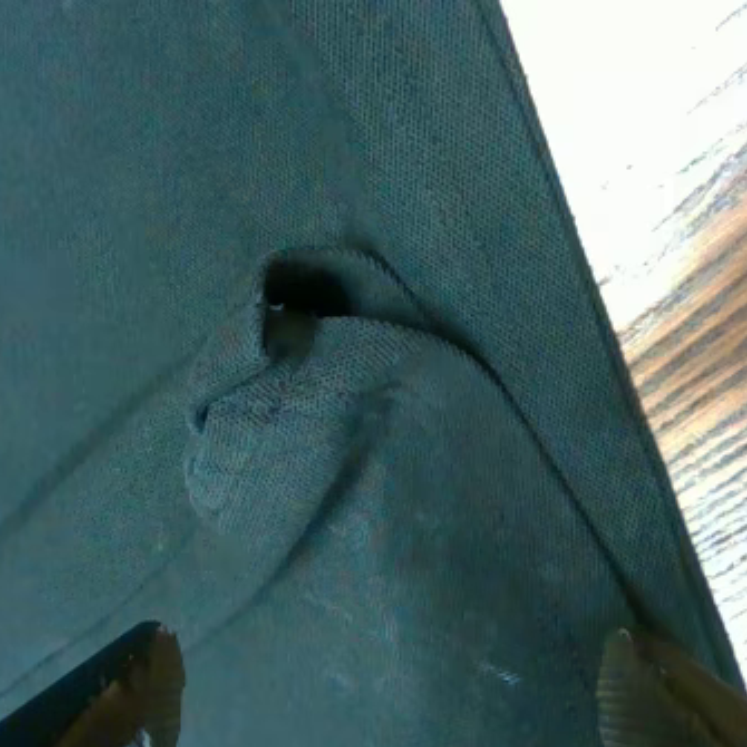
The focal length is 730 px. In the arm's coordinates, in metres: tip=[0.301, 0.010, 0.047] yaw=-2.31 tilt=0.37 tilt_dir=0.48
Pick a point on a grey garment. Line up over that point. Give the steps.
Grey garment: at (5, 181)
Spot straight below the gripper: (485, 496)
Offset right in the image ≈ -0.119 m
Offset up in the image ≈ 0.059 m
Image right, in the arm's axes = (cos(yaw), sin(yaw)) = (cos(-2.31), sin(-2.31)) = (-0.674, -0.739)
Image up, in the arm's axes = (-sin(yaw), cos(yaw)) = (0.739, -0.674)
Move = offset right * image right + offset up * image up = -0.119 * (-0.674, -0.739) + 0.059 * (0.739, -0.674) = (0.124, 0.048) m
New position = tip + move = (0.301, 0.010) + (0.124, 0.048) = (0.425, 0.058) m
Length of the move = sqrt(0.124^2 + 0.048^2) = 0.133 m
Lined up before the move (within 0.02 m)? 0.133 >= 0.02, so no
